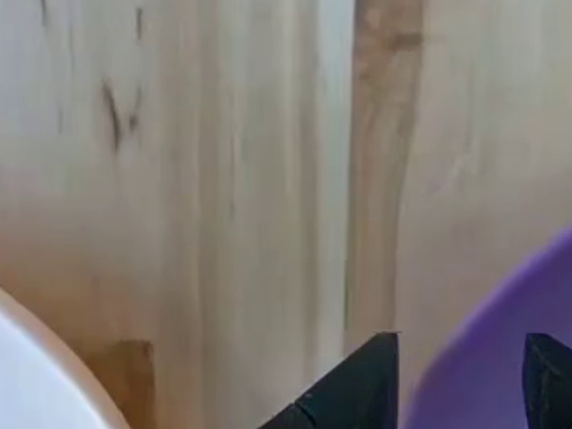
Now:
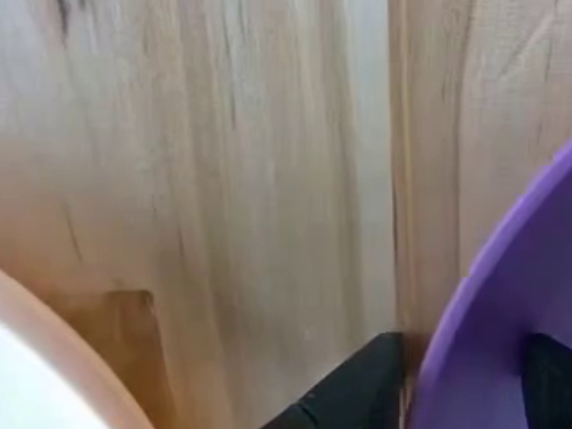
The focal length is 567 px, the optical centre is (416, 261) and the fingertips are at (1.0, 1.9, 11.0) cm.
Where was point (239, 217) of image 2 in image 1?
[228, 284]
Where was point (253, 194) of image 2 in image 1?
[241, 267]
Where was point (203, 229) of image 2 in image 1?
[199, 293]
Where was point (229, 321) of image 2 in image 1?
[211, 367]
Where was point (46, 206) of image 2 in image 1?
[79, 272]
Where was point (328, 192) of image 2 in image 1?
[298, 267]
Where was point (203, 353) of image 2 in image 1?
[186, 394]
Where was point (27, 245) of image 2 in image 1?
[59, 300]
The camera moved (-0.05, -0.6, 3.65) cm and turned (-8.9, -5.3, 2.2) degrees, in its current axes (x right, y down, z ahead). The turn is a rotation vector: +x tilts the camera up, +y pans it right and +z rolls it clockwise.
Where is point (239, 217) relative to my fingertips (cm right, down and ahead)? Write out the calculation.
In image 1: (228, 284)
Lens distortion: small
Corrected for the turn = (228, 284) rotated by (8.9, 5.3, -2.2) degrees = (283, 202)
Disparity in x = 283 - 239 = 44 px
Pixels from centre = 283 - 416 = -133 px
Depth = (focal length × move right - pixels from centre × move ahead) / disparity = (567 × (-0.05) - (-133) × 3.65) / 44 = (-28.35 - (-485.45)) / 44 = 457.1 / 44 = 10.4 cm
Right of the camera = (x - centre x) × depth / focal length = (239 - 416) × 10.4 / 567 = -3.2 cm
Down from the camera = (y - centre y) × depth / focal length = (217 - 261) × 10.4 / 567 = -0.8 cm
Offset = (right, down, depth) - fingertips = (-3.2, -0.8, 10.4) - (1.0, 1.9, 11.0) = (-4.2, -2.7, -0.6) cm
Between the fingers? no
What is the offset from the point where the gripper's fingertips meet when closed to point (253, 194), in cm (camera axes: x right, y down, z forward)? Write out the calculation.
In image 1: (241, 267)
Lens distortion: small
Corrected for the turn = (241, 267) rotated by (8.9, 5.3, -2.2) degrees = (294, 185)
Disparity in x = 294 - 253 = 41 px
Pixels from centre = 294 - 416 = -122 px
Depth = (focal length × move right - pixels from centre × move ahead) / disparity = (567 × (-0.05) - (-122) × 3.65) / 41 = (-28.35 - (-445.3)) / 41 = 416.95 / 41 = 10.2 cm
Right of the camera = (x - centre x) × depth / focal length = (253 - 416) × 10.2 / 567 = -2.9 cm
Down from the camera = (y - centre y) × depth / focal length = (194 - 261) × 10.2 / 567 = -1.2 cm
Offset = (right, down, depth) - fingertips = (-2.9, -1.2, 10.2) - (1.0, 1.9, 11.0) = (-3.9, -3.1, -0.8) cm
Between the fingers? no
